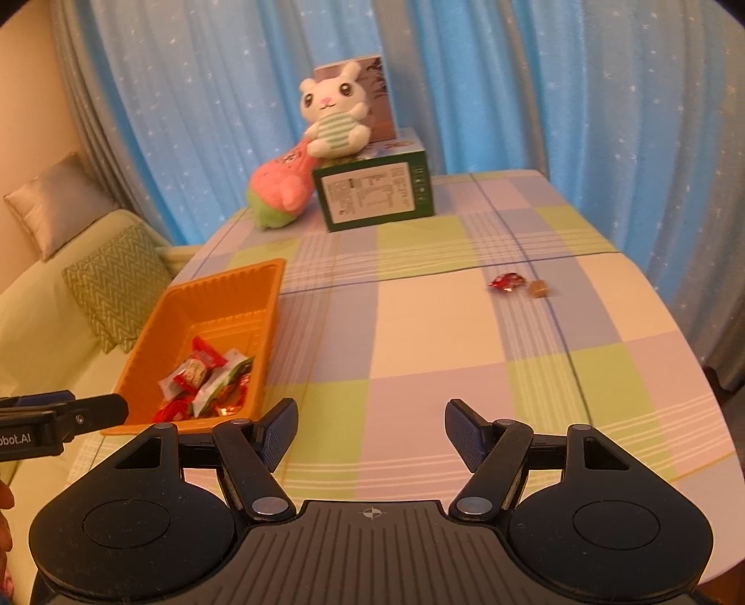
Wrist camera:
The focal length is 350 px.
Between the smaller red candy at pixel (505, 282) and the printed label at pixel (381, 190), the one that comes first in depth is the smaller red candy.
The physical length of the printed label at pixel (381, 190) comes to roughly 6.1 inches.
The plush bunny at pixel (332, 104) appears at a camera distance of 20.7 inches.
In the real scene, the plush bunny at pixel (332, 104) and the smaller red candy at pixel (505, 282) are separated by 16.7 inches, point to point.
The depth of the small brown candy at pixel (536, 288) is 16.0 inches.
